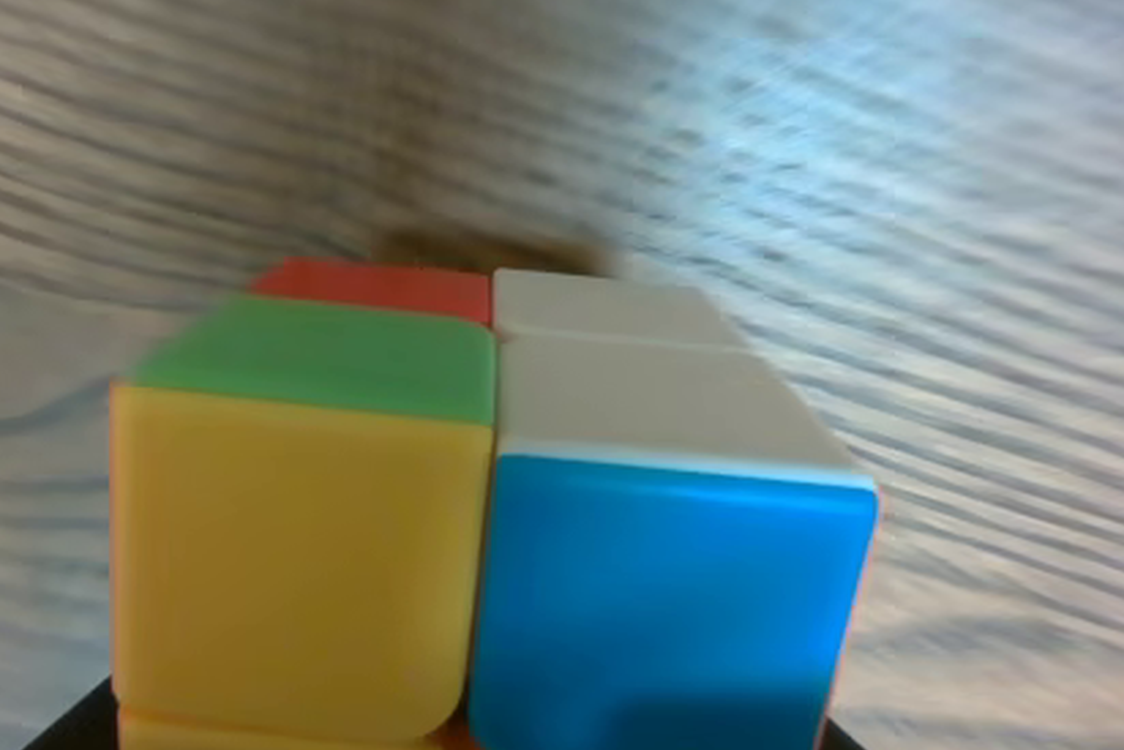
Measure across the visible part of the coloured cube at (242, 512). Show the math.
Physical size ~ 2.5 cm
Opposite edges: (115, 498), (478, 539)
Apparent size = sqrt((478 - 115)**2 + (539 - 498)**2) = 365 px
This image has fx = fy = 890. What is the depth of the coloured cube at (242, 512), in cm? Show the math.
Depth = focal length * physical size / apparent size = 890 * 2.5 / 365 = 6.1 cm
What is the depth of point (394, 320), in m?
0.078
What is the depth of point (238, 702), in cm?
6.3
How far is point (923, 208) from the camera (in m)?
0.123
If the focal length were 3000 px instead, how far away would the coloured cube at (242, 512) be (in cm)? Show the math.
Depth = focal length * physical size / apparent size = 3000 * 2.5 / 365 = 20.5 cm
